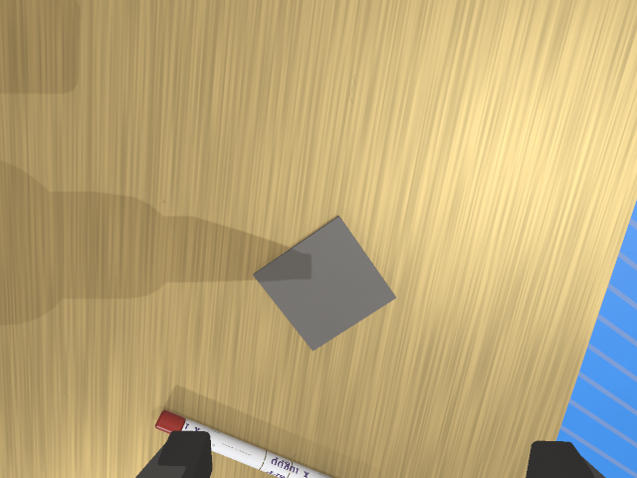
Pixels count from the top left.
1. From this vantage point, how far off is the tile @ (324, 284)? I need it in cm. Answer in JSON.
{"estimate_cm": 21}
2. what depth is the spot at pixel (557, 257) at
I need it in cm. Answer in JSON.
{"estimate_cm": 21}
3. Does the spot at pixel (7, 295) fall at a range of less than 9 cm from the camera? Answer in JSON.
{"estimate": false}
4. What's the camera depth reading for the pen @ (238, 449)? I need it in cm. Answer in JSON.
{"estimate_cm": 22}
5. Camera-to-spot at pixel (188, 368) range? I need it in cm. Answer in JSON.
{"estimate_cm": 22}
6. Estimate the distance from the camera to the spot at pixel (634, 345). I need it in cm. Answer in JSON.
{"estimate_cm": 22}
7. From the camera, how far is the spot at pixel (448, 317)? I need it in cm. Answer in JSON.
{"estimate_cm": 21}
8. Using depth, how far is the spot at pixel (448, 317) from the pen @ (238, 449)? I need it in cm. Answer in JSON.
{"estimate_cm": 12}
